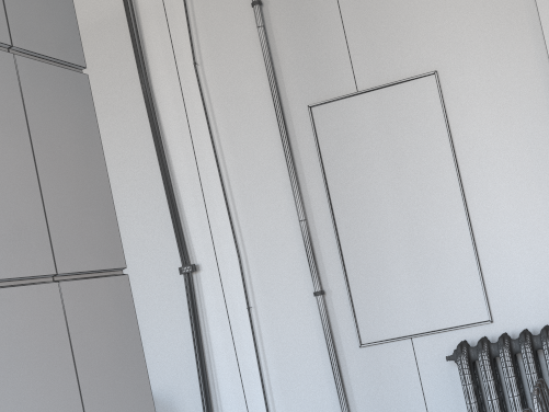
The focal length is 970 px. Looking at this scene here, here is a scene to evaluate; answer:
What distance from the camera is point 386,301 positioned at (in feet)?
16.8

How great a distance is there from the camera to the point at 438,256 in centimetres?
503

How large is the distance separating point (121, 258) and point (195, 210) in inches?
66.1

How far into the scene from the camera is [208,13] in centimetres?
550

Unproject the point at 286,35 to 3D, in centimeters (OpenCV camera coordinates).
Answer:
(7, -93, 534)

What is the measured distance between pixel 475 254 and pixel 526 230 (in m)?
0.29

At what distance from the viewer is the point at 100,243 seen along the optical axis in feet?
12.2

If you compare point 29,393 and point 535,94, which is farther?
point 535,94

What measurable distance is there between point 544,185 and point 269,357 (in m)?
1.74

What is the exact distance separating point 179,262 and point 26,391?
2.49 meters

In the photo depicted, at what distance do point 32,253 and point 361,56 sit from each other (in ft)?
8.20

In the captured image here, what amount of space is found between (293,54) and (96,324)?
230cm

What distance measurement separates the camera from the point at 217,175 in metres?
5.47

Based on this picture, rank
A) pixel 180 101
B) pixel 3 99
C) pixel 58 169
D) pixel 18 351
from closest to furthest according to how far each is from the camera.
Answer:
pixel 18 351 → pixel 3 99 → pixel 58 169 → pixel 180 101

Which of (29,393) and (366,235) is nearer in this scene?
(29,393)

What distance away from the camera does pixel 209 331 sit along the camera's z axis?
17.9 feet

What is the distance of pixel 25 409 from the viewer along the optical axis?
9.99ft

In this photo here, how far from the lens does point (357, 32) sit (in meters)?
5.21

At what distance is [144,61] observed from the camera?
18.3ft

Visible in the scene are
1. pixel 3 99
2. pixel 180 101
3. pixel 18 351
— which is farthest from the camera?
pixel 180 101

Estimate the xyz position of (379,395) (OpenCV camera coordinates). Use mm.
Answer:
(560, 1006, 5134)

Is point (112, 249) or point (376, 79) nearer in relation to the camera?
point (112, 249)

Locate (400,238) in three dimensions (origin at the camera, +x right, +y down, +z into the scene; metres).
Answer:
(0.66, 0.17, 5.10)
